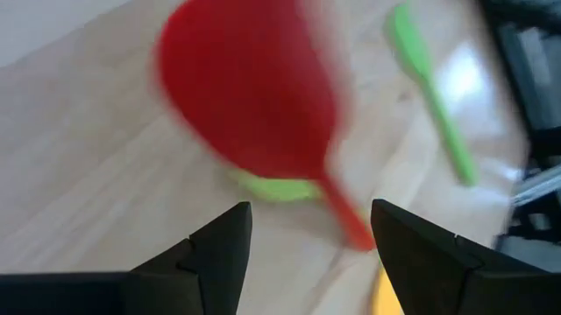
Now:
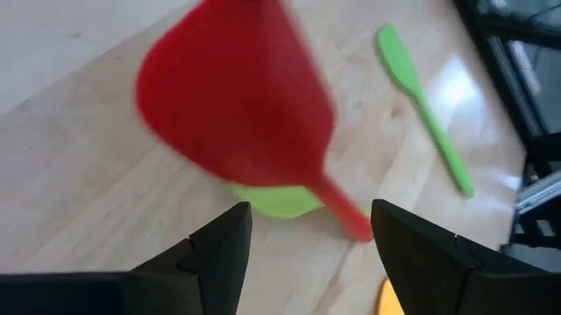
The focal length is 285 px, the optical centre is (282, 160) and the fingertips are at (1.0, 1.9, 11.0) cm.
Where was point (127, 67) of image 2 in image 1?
[133, 29]
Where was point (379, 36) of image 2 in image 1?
[394, 18]
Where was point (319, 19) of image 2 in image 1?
out of view
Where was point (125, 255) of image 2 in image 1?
[121, 231]
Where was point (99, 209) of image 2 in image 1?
[96, 181]
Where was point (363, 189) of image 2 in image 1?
[365, 173]
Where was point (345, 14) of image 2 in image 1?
out of view
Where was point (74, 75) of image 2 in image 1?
[78, 32]
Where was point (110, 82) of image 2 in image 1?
[115, 43]
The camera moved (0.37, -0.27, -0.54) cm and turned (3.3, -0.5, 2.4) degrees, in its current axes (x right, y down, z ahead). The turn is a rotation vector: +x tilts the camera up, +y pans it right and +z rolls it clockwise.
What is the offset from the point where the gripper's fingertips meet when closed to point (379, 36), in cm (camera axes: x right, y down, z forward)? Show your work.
Same point in image 1: (394, 18)
Lens distortion: small
Without the rotation = (394, 18) rotated by (-3.3, 0.5, -2.4) degrees = (388, 33)
Shift in x = 388 - 379 = 9 px, too small to triangulate
Estimated depth: about 25.6 cm
Right of the camera: about 8.7 cm
Down from the camera: about -11.3 cm
Offset = (right, down, depth) - fingertips = (8.7, -11.3, 25.6) - (1.0, 1.9, 11.0) = (7.7, -13.2, 14.6) cm
Between the fingers? no
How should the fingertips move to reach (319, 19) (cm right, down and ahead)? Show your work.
Same point in image 1: out of view, so can't triangulate
Estimated depth: about 21.7 cm
Right of the camera = (x - centre x) * depth / focal length = (319 - 282) * 21.7 / 285 = 2.8 cm
Down from the camera = (y - centre y) * depth / focal length = (19 - 160) * 21.7 / 285 = -10.7 cm
Offset = (right, down, depth) - fingertips = (2.8, -10.7, 21.7) - (1.0, 1.9, 11.0) = (1.8, -12.6, 10.7) cm
Between the fingers? no
